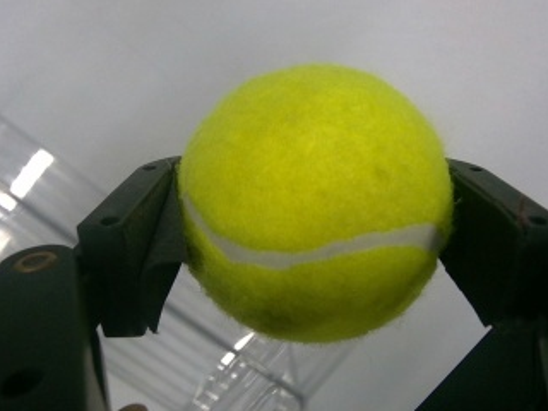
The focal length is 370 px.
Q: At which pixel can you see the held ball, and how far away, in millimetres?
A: x=314, y=201, 77 mm
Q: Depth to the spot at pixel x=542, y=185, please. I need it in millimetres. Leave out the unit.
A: 243
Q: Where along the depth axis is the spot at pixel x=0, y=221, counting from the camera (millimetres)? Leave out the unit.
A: 233
